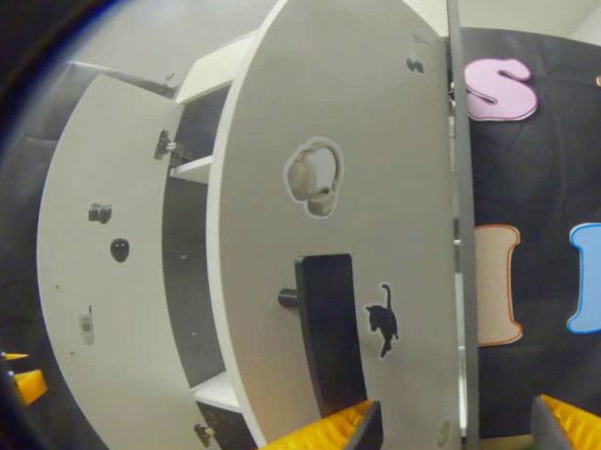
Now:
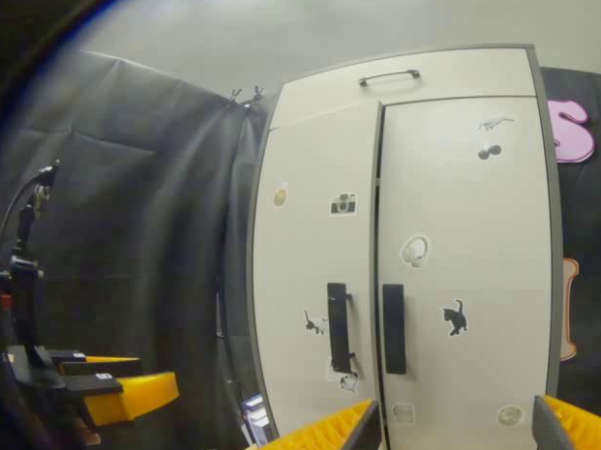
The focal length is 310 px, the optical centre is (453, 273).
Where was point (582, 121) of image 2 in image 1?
[524, 79]
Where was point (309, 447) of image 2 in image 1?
on the gripper
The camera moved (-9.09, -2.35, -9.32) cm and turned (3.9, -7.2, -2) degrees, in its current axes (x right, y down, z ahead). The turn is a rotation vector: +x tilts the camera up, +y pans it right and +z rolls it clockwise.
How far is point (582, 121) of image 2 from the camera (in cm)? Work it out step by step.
In image 1: (524, 79)
Lens distortion: too large to triangulate
Depth: about 76.1 cm
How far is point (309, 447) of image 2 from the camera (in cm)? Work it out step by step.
In image 1: it moves with the camera, so can't triangulate
Depth: about 9.4 cm
